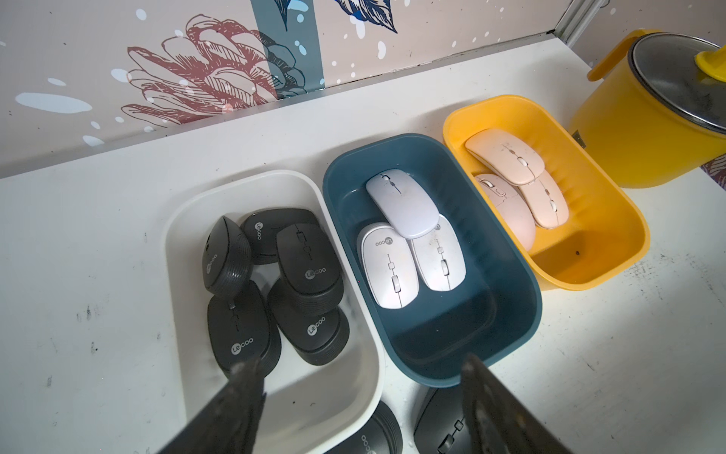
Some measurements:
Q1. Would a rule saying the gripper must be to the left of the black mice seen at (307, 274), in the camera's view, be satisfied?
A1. No.

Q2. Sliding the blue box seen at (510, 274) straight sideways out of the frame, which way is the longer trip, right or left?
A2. Left.

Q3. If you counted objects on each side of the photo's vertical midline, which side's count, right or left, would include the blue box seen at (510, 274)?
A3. Right.

